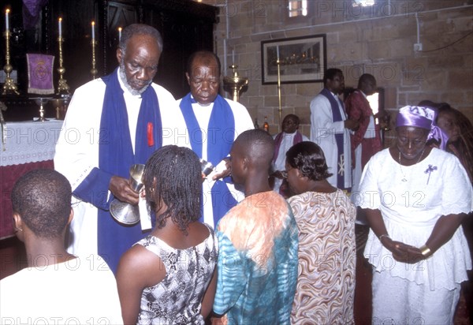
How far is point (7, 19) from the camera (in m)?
4.367
